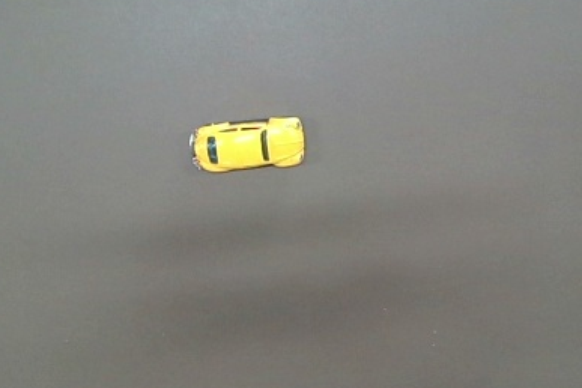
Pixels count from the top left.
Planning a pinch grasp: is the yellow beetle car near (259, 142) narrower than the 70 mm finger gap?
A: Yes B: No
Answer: A
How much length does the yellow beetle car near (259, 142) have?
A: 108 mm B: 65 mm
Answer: A
